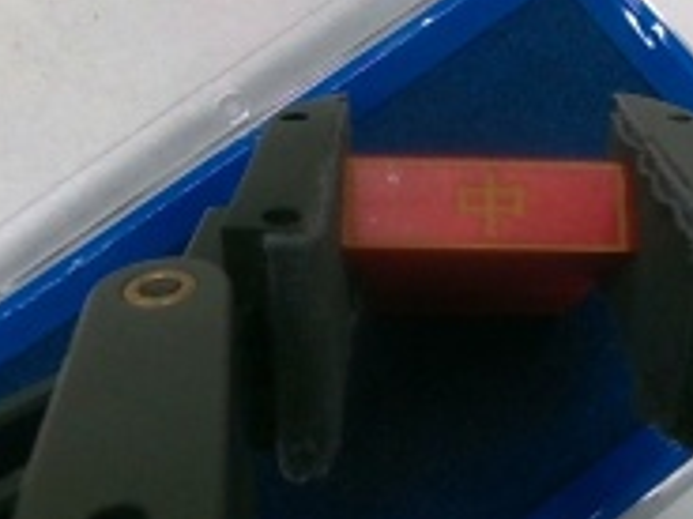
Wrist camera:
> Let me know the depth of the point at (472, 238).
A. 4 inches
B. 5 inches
A.
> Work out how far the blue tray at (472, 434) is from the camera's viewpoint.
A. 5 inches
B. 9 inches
A.
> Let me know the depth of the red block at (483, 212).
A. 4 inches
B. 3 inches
A.
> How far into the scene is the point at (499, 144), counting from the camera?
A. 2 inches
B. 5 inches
B.
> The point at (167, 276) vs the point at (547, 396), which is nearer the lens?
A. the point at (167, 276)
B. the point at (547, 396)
A.
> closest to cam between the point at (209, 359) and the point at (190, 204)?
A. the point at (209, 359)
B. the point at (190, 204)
A.
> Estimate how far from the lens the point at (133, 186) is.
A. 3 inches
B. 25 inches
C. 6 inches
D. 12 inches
C.
